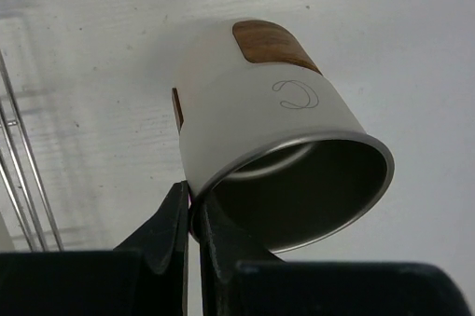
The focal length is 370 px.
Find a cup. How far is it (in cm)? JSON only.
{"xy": [272, 139], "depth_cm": 10.9}
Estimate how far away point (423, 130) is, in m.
0.27
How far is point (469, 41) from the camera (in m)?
0.25
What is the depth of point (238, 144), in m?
0.11
